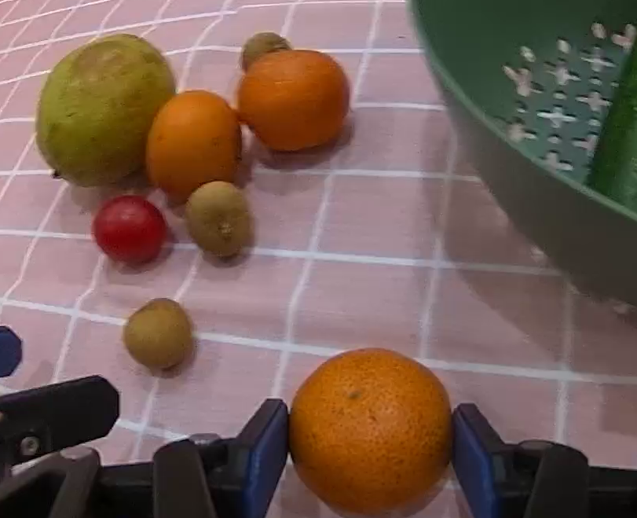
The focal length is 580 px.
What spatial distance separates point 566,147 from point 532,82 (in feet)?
0.120

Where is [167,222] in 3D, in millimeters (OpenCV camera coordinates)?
(-64, -16, 245)

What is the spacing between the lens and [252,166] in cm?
24.9

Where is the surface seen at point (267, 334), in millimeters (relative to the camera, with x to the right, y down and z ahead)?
(-18, 26, 206)

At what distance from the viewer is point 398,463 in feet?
0.405

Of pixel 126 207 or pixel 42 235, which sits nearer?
pixel 126 207

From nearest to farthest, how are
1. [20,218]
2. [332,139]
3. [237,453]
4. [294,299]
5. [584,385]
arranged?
1. [237,453]
2. [584,385]
3. [294,299]
4. [332,139]
5. [20,218]

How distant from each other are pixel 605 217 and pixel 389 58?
0.177m

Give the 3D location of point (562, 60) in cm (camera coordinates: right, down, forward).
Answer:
(10.8, -9.0, 23.7)

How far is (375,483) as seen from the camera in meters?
0.123

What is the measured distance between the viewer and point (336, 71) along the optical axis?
22.3 cm

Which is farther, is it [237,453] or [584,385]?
[584,385]

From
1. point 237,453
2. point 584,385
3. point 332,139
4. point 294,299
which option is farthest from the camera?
point 332,139

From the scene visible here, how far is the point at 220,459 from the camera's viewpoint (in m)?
0.104

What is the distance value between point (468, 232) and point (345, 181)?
0.054 metres

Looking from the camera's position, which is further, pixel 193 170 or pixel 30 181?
pixel 30 181

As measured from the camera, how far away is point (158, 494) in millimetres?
80

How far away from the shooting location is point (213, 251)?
22.0 cm

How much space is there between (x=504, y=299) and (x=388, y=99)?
0.356 feet

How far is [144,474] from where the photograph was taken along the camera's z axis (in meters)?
0.092

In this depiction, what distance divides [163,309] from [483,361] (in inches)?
4.32

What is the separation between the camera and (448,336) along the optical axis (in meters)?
0.190

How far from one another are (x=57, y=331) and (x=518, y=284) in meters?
0.183
